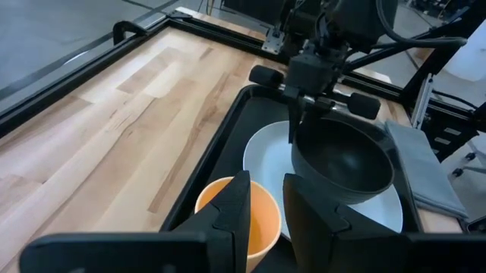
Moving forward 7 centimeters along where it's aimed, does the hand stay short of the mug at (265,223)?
yes
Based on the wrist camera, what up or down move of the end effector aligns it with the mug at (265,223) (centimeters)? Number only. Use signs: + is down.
11.7
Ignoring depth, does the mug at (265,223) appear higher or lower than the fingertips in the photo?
lower
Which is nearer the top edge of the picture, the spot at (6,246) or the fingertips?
the fingertips
